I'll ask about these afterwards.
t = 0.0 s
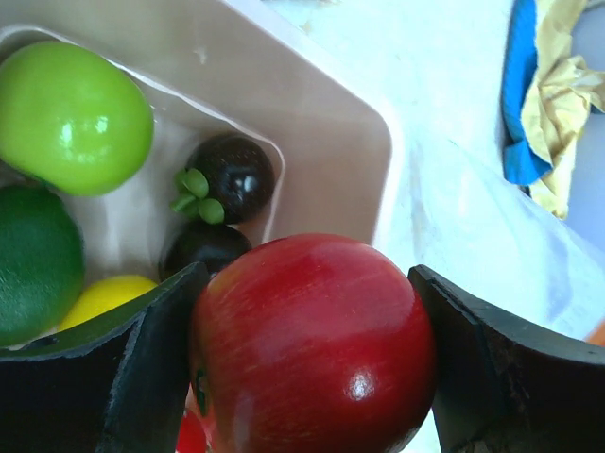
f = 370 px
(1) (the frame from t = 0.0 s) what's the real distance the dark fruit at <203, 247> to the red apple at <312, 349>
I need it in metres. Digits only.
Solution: 0.168
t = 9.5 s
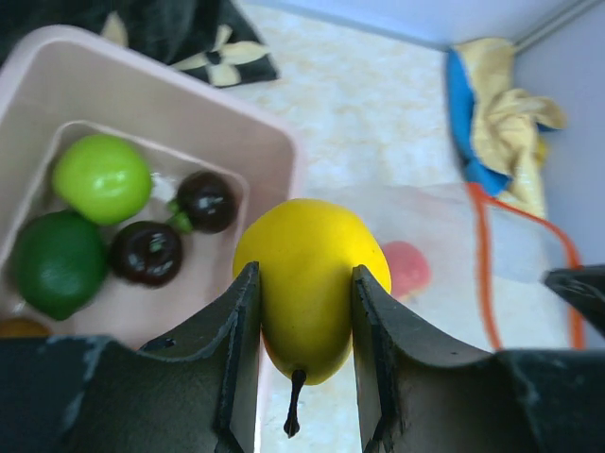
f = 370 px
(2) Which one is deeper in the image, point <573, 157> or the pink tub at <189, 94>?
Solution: point <573, 157>
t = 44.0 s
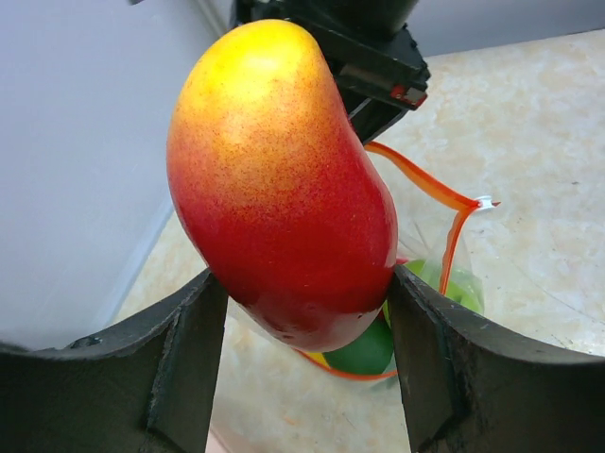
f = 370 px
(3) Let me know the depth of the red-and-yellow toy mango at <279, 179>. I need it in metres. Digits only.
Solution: 0.092
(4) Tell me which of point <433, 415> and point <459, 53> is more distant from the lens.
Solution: point <459, 53>
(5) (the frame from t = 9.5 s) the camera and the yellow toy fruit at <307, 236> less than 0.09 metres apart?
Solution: No.
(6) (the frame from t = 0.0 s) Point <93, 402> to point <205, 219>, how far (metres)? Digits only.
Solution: 0.183
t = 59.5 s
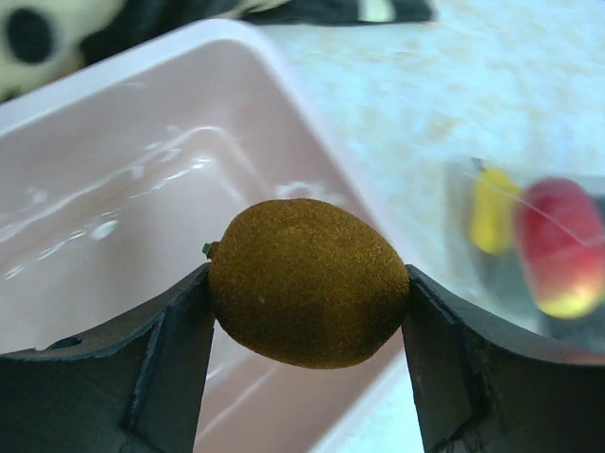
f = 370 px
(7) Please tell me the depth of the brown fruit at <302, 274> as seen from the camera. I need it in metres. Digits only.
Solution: 0.110
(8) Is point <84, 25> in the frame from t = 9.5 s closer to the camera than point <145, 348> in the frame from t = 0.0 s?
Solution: No.
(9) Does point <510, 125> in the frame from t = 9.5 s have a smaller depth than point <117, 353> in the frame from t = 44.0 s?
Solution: No.
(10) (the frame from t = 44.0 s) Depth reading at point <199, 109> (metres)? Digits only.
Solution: 0.092
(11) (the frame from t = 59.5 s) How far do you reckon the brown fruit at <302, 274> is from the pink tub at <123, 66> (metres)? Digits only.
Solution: 0.137
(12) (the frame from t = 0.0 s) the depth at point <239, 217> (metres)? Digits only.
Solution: 0.258
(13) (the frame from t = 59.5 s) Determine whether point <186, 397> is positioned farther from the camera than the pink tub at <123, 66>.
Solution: No.
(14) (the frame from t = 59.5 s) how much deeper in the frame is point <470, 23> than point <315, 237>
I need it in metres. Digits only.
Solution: 0.343
